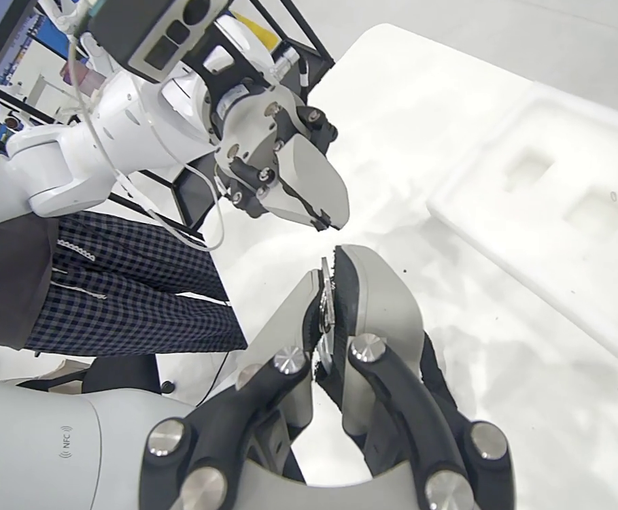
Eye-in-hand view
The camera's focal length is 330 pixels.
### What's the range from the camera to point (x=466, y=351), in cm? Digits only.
36.7

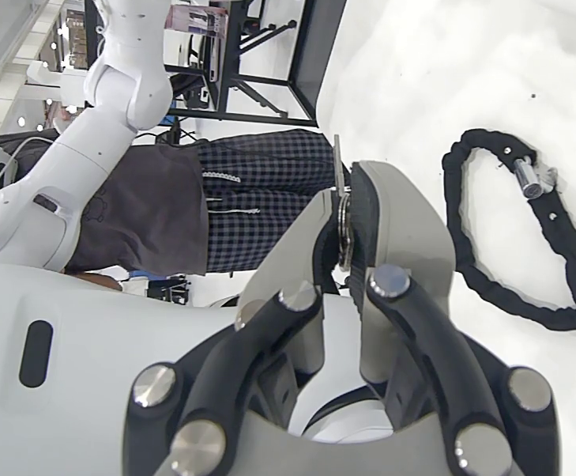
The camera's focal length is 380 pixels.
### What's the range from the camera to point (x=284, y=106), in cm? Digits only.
263.0

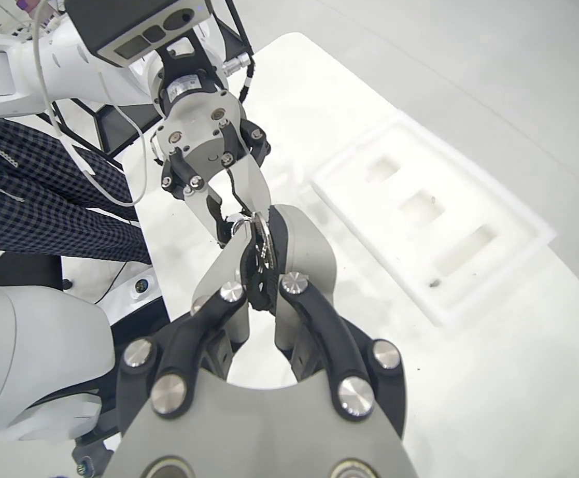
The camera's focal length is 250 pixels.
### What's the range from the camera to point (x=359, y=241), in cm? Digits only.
43.5

